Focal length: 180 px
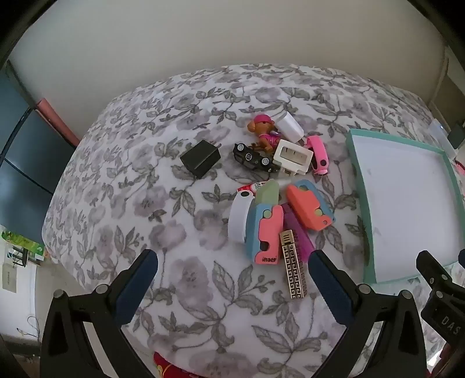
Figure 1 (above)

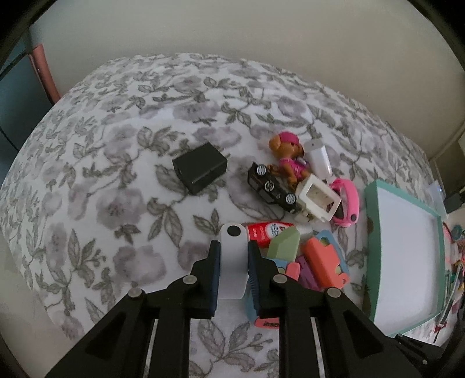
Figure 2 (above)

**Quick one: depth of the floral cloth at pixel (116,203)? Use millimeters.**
191

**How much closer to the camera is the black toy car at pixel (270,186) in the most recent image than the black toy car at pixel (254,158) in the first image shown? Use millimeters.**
56

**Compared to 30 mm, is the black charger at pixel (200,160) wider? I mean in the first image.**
yes

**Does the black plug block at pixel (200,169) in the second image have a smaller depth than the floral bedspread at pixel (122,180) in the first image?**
yes

